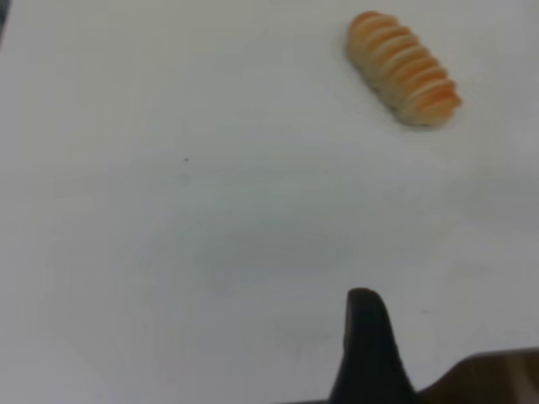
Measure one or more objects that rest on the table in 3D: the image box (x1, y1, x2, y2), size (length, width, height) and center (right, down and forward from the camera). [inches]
1. brown bread roll: [347, 11, 462, 125], [5.5, 2.2, 1.7], [5.0, -5.1, 20.4] in

